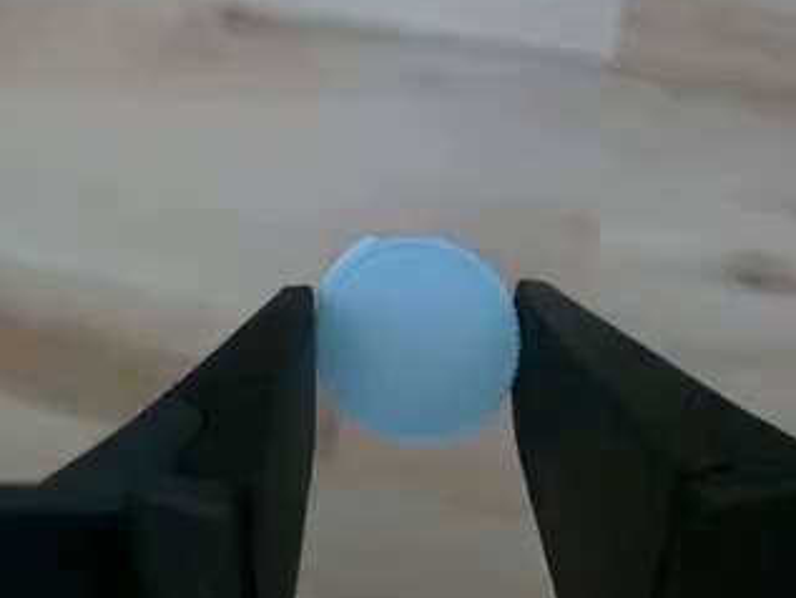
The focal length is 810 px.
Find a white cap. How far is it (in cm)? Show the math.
Location: (415, 337)
Endpoints: (418, 239), (418, 443)
Size in pixels = 443 - 239 = 204 px
Real size: about 2.4 cm
Distance from the camera = focal length * real size / size in pixels = 810 * 2.4 / 204 = 9.5 cm
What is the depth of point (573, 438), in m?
0.080
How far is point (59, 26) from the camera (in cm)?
24.5
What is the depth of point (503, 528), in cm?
22.4
